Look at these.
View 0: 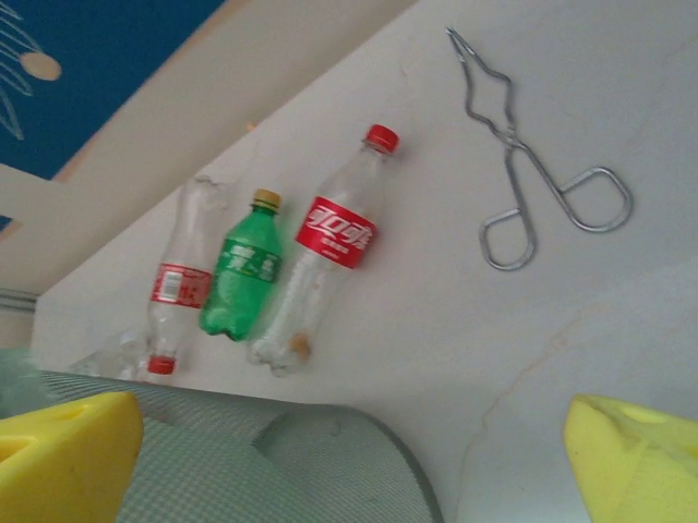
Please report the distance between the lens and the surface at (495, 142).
That's 360 millimetres.
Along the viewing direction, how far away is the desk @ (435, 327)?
About 349 millimetres from the camera.
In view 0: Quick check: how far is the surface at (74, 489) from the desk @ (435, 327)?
It's about 301 millimetres.
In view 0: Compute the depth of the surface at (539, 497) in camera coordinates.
Close to 276 millimetres.
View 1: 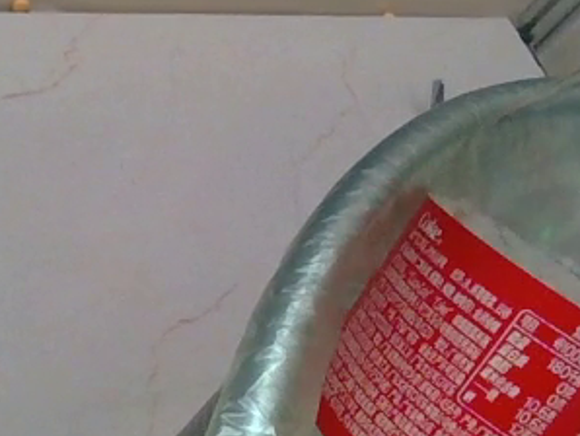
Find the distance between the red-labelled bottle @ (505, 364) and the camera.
It's about 130 millimetres away.
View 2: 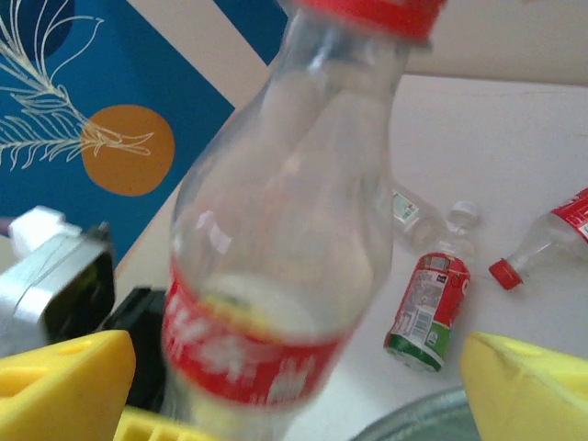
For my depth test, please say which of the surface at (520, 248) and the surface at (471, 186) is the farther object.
It would be the surface at (471, 186).
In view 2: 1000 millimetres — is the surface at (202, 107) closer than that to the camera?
Yes.
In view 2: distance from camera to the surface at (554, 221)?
354 millimetres or so.
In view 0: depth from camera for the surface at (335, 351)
Its depth is about 402 millimetres.
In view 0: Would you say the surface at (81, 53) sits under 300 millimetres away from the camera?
No.
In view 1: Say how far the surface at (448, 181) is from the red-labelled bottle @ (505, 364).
About 33 millimetres apart.
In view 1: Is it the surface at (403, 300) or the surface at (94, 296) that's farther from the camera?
I think the surface at (94, 296).
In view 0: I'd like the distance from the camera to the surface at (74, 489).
Maybe 73 millimetres.
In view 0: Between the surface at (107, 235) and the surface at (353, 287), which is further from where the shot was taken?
I'd go with the surface at (107, 235).
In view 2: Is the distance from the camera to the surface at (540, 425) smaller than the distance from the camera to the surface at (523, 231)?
Yes.
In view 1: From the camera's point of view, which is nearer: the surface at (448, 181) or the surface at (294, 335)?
The surface at (294, 335) is closer to the camera.
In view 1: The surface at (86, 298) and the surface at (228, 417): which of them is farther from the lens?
The surface at (86, 298) sits farther back.
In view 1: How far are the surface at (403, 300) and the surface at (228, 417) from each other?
Looks like 53 millimetres.
